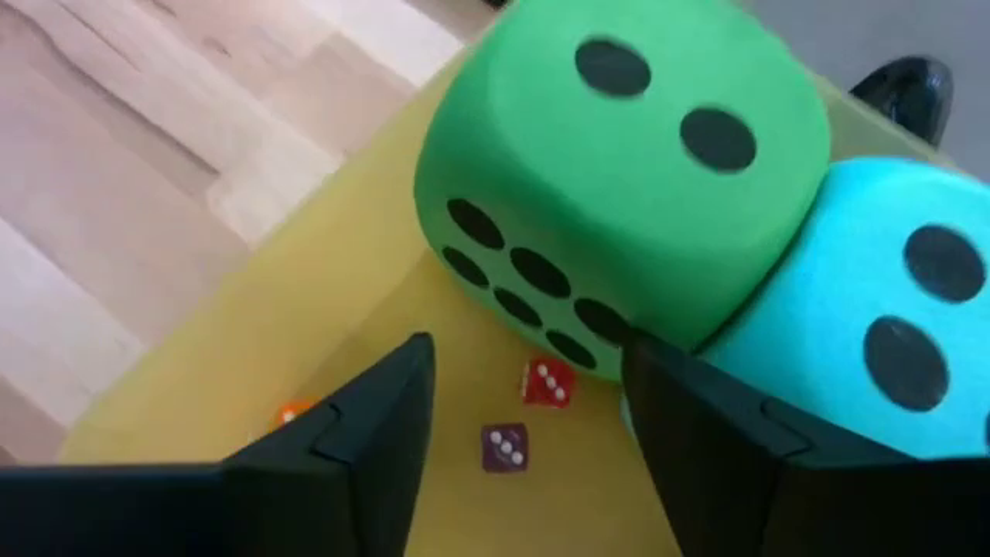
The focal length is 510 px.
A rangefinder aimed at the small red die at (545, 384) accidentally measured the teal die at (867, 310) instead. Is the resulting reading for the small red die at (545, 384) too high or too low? too low
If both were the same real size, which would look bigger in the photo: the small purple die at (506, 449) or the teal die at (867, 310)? the teal die
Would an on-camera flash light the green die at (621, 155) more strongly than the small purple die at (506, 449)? yes
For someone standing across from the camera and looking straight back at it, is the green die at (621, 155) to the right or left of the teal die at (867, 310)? right
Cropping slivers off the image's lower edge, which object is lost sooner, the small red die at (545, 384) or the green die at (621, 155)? the small red die
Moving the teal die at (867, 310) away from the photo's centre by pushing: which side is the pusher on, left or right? left
